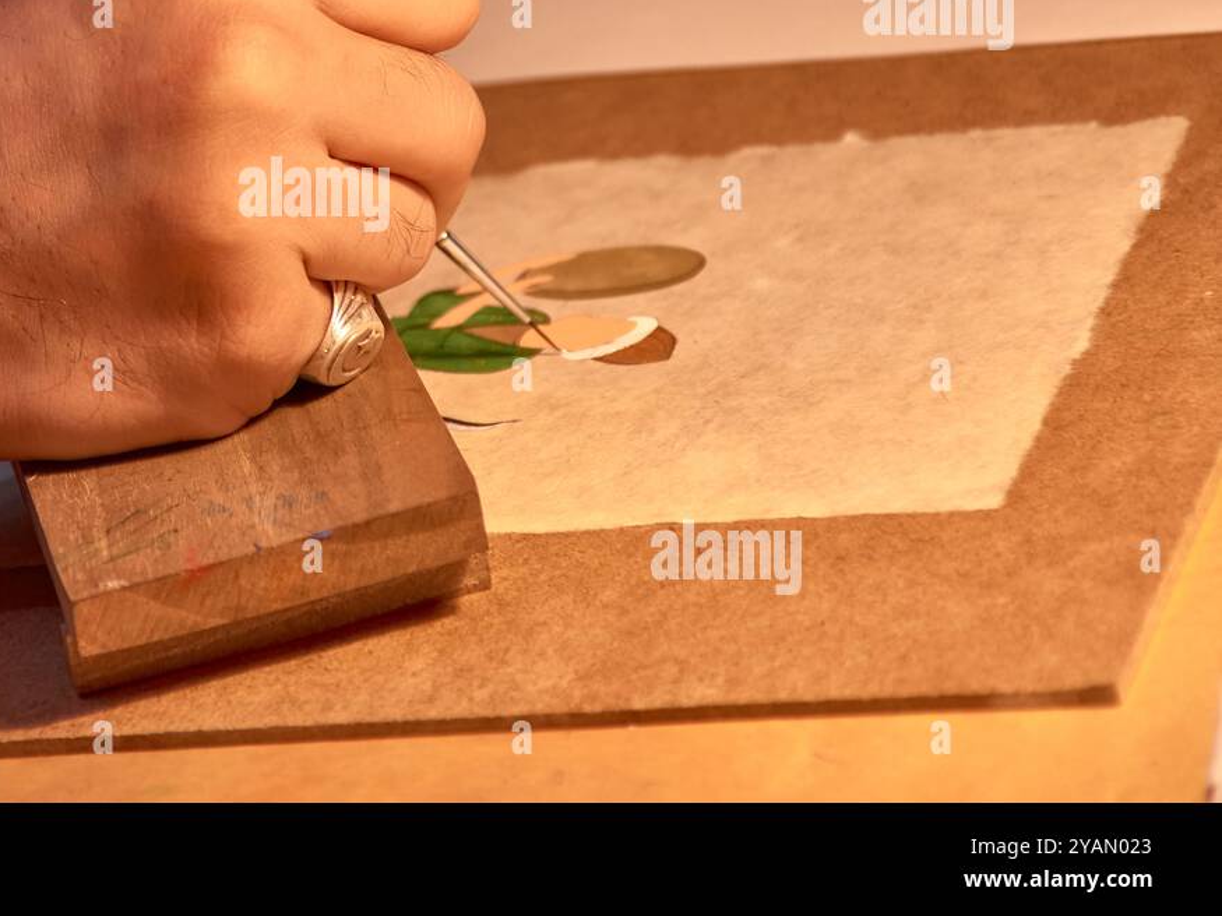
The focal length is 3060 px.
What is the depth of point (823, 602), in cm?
49.6
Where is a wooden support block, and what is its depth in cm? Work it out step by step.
Pixel: (259, 528)
Edges: (59, 587), (465, 469)
Span in pixels = √((465 − 59)² + (587 − 469)²) = 423 px
Physical span ≈ 7.0 cm
Depth = focal length × physical span / span in pixels = 3060 × 7.0 / 423 = 50.6 cm
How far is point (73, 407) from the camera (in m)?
0.524
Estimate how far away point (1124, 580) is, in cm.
48.7
